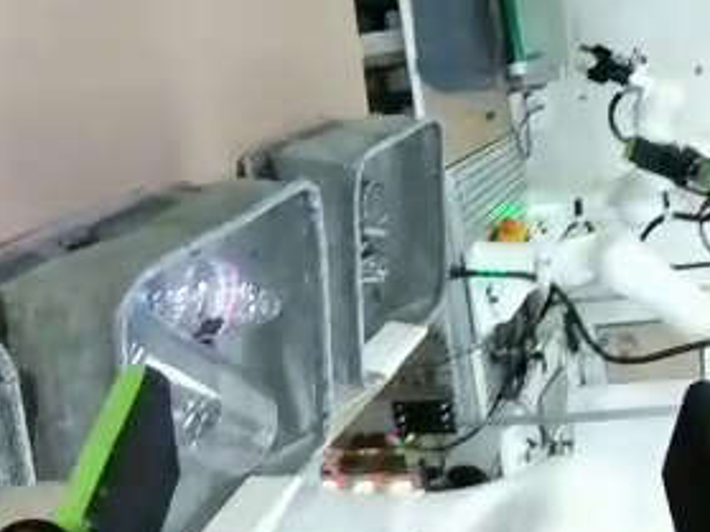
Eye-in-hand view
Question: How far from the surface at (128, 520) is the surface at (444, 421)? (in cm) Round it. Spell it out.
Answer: Two hundred twenty-four centimetres

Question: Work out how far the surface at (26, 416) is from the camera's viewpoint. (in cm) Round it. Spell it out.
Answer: Forty-eight centimetres

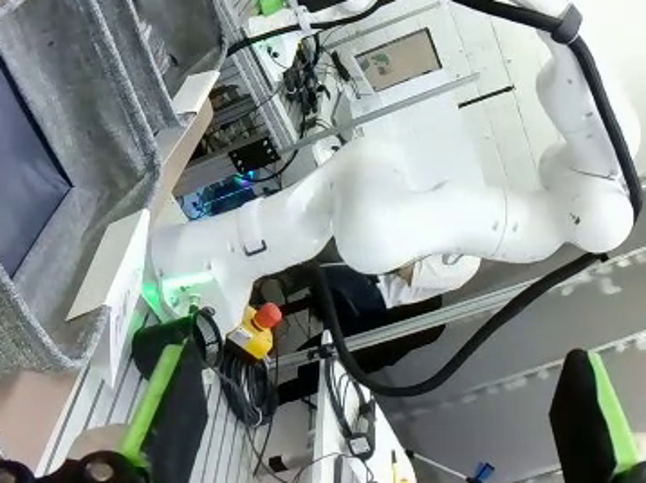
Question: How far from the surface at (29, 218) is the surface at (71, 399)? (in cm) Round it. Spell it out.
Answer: Seventeen centimetres

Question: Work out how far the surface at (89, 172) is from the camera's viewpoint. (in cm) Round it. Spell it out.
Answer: Sixty-two centimetres

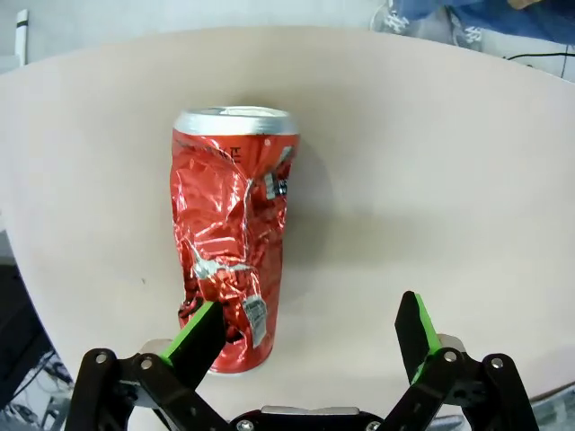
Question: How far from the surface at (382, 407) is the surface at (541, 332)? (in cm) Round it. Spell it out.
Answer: Fifteen centimetres

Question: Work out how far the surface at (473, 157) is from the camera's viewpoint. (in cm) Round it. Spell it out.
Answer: Fifteen centimetres

